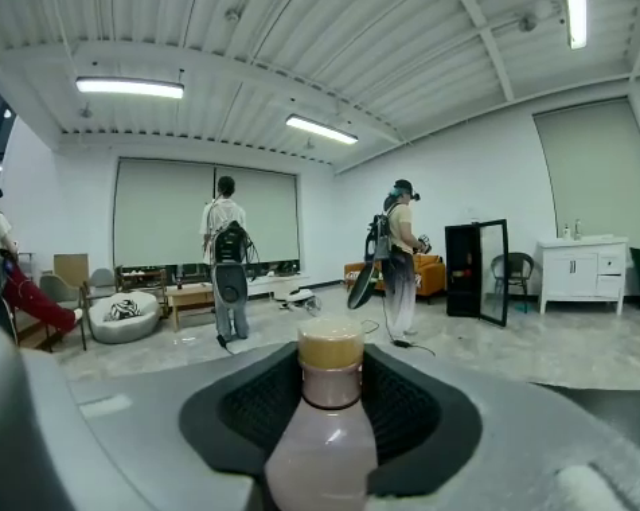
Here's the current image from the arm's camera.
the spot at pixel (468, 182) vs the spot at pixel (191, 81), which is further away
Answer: The spot at pixel (468, 182).
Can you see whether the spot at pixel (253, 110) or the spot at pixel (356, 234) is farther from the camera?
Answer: The spot at pixel (356, 234).
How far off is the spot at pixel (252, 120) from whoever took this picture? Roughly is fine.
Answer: 9 ft.
